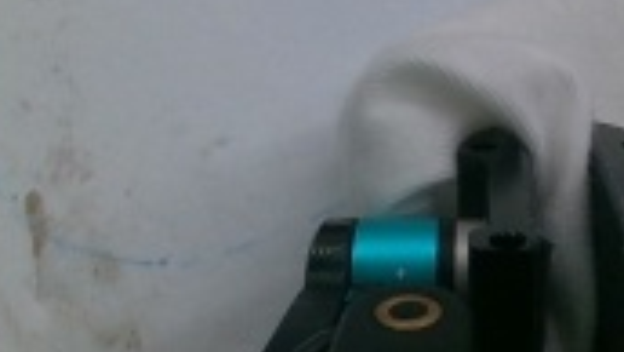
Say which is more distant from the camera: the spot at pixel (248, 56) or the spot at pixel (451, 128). the spot at pixel (248, 56)
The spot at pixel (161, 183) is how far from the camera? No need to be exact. 12 cm
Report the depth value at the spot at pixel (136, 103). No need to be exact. 13 cm
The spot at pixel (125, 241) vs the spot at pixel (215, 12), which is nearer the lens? the spot at pixel (125, 241)
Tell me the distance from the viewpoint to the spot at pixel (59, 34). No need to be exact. 14 cm
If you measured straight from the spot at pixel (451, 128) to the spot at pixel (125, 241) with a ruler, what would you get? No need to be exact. 5 cm
